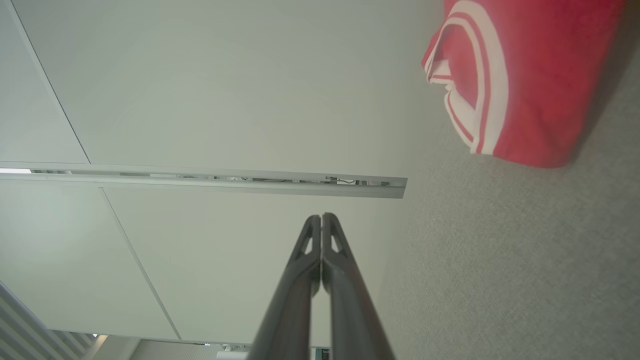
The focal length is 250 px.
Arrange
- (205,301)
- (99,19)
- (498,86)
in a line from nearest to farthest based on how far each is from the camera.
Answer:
(498,86)
(99,19)
(205,301)

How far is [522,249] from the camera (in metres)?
0.160

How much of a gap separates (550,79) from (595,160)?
4.7 centimetres

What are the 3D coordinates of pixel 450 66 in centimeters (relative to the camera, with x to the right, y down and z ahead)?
(10.0, -8.5, 18.6)

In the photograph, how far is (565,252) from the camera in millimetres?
130

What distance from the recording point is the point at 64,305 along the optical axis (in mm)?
962

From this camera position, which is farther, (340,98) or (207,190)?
(207,190)

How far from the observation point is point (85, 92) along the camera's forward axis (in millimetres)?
530

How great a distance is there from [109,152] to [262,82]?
43.6cm

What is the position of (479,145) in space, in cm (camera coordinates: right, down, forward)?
(10.8, -2.2, 16.5)

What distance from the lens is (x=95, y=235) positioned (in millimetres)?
754

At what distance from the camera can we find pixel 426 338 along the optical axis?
0.303 m

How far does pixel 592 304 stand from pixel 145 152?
743mm

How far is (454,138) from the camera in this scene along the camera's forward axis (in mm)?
258

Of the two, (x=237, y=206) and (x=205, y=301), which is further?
(x=205, y=301)

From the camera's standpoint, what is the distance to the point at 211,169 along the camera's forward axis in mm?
608

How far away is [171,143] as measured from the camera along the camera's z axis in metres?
0.577

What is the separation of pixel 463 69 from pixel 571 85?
0.064m

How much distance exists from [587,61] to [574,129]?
34mm

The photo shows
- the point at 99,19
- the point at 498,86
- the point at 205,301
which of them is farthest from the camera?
the point at 205,301

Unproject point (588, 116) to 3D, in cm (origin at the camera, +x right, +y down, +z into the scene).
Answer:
(13.8, -3.2, 12.1)

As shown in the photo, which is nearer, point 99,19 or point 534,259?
point 534,259

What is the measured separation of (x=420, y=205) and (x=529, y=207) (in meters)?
0.195
